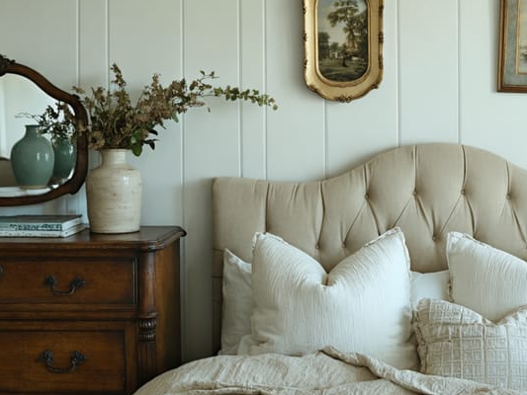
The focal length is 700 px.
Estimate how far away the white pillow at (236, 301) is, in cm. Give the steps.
Edge pixels: (235, 254), (232, 354)
Physical size ~ 34.3 cm
Size in pixels = sqrt((235 - 232)**2 + (354 - 254)**2) = 100 px
Depth = focal length * physical size / size in pixels = 700 * 34.3 / 100 = 240.1 cm
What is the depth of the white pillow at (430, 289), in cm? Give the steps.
Edge pixels: (411, 287), (449, 287)
Physical size ~ 12.7 cm
Size in pixels = 449 - 411 = 38 px
Depth = focal length * physical size / size in pixels = 700 * 12.7 / 38 = 233.9 cm
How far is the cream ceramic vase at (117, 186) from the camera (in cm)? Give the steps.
Edge pixels: (113, 149), (113, 234)
Physical size ~ 28.6 cm
Size in pixels = 234 - 149 = 85 px
Depth = focal length * physical size / size in pixels = 700 * 28.6 / 85 = 235.5 cm
